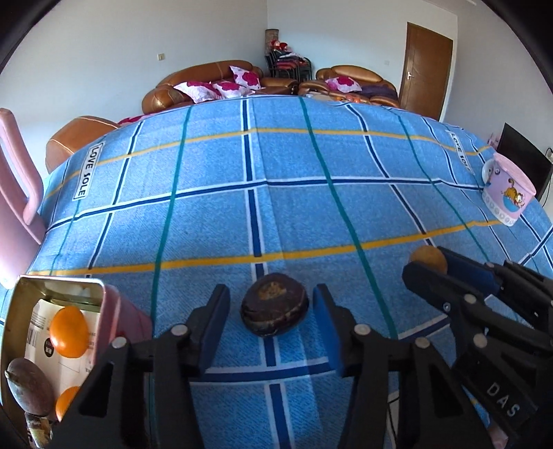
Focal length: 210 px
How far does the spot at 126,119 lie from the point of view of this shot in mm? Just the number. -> 1249
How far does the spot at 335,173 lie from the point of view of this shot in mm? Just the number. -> 204
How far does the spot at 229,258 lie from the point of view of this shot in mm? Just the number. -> 150
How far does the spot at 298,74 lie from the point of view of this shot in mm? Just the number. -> 2769
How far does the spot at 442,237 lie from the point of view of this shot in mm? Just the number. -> 158
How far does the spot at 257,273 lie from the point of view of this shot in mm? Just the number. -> 142
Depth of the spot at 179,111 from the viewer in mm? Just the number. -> 240
